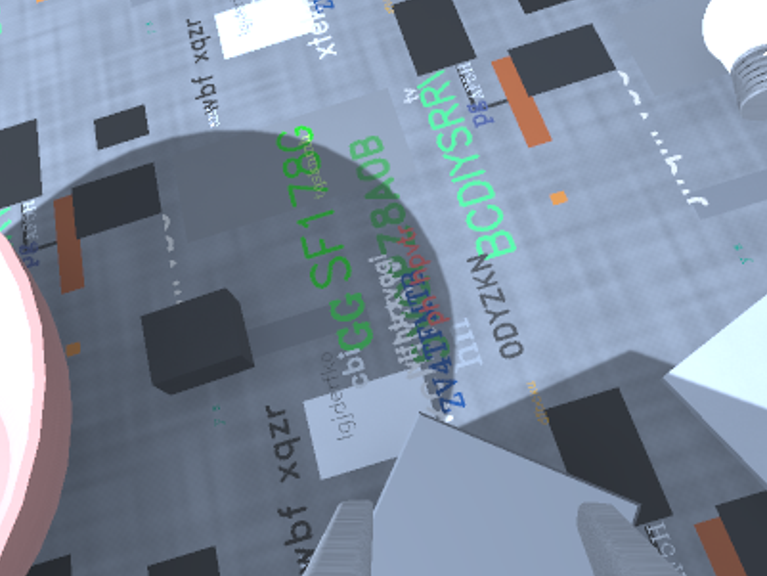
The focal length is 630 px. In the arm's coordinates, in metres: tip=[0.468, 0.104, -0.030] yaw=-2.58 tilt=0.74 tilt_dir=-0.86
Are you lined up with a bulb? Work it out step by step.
Bulb: at (756, 41)
Spot straight below the gripper: (477, 529)
Gap right in the image ≈ 0.093 m
Gap up in the image ≈ 0.148 m
Image right, in the arm's axes = (cos(yaw), sin(yaw)) = (cos(-2.58), sin(-2.58)) = (-0.846, -0.533)
Image up, in the arm's axes = (-sin(yaw), cos(yaw)) = (0.533, -0.846)
Move = gap right × image right + gap up × image up = 0.093 × (-0.846, -0.533) + 0.148 × (0.533, -0.846) = (0.000, -0.175) m
Goal = tip + move = (0.468, 0.104) + (0.000, -0.175) = (0.468, -0.071) m
Length of the move = √(0.000² + (-0.175)²) = 0.175 m
Lined up (within 0.02 m)? 0.175 ≥ 0.02, so no
